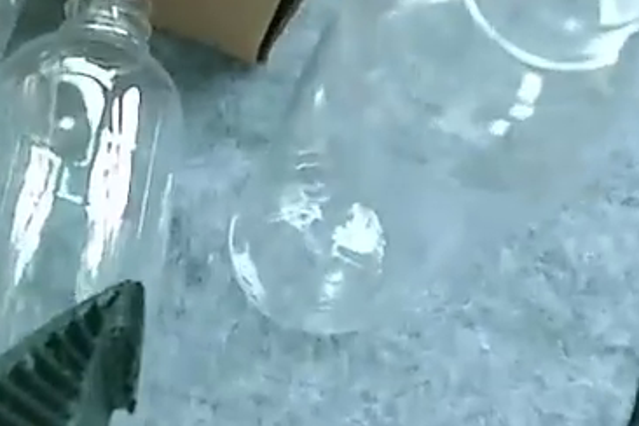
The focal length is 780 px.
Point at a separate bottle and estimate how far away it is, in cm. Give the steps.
Location: (451, 110)
Edge pixels: (390, 10), (540, 212)
Span in pixels = √((540 - 390)² + (212 - 10)²) = 252 px
True span ≈ 6.4 cm
Distance from the camera = focal length · true span / span in pixels = 780 · 6.4 / 252 = 19.8 cm
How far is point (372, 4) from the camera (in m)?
0.21
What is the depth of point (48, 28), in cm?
19.0
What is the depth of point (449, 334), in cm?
17.5
